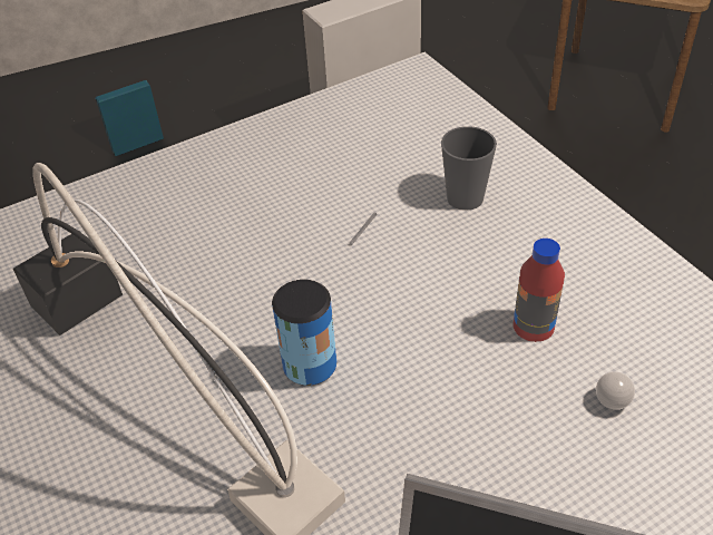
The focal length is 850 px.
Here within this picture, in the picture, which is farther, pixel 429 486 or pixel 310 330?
pixel 310 330

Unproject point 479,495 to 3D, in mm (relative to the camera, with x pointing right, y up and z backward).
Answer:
(99, -183, -681)

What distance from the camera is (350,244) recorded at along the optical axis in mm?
1172

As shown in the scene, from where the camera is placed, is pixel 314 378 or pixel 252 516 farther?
pixel 314 378

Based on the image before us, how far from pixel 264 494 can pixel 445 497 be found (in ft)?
0.857

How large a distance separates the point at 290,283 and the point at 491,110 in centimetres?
58.0

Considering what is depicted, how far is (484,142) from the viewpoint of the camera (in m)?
1.188

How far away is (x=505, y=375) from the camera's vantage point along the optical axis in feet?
3.313

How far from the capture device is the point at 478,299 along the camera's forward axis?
109.5cm

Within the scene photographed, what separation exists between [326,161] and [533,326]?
45.1 centimetres

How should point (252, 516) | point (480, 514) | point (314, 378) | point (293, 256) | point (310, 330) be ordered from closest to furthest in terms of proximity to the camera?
1. point (480, 514)
2. point (252, 516)
3. point (310, 330)
4. point (314, 378)
5. point (293, 256)

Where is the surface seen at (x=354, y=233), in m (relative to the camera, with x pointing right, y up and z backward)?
(-0.002, 0.048, -1.192)

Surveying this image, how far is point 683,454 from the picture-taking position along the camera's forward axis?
3.035ft

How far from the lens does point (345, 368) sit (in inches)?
40.43

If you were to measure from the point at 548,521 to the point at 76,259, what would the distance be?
2.232 ft

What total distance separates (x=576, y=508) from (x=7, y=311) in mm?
753

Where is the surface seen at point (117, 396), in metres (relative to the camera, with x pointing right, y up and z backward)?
(-0.286, -0.154, -1.013)

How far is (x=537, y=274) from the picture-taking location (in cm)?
97.0

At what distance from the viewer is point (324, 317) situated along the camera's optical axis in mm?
938

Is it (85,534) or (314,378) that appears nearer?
(85,534)

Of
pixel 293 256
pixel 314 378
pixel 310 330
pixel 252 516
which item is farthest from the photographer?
pixel 293 256

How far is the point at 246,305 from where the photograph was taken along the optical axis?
3.625ft

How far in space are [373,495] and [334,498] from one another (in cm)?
5.0
